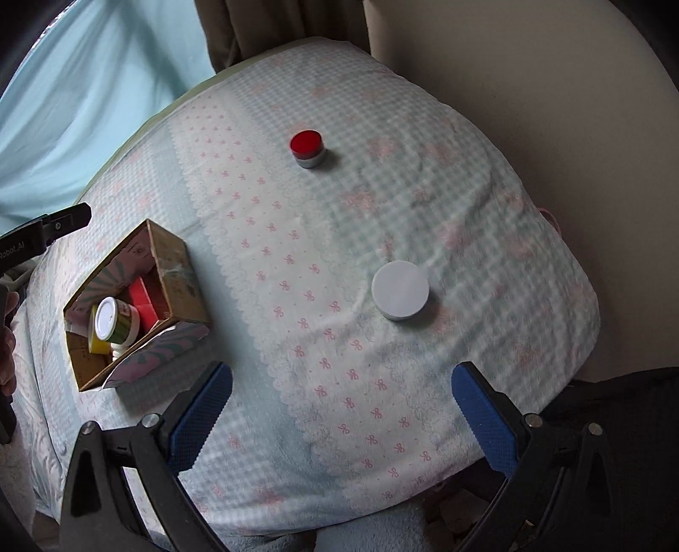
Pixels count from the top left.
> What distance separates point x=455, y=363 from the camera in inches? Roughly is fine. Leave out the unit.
12
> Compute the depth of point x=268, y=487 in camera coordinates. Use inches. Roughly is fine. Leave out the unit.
12
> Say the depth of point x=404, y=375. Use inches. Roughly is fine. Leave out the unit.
12
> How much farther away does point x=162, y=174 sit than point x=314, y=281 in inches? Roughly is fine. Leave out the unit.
3
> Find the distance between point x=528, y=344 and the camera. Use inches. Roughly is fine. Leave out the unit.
12
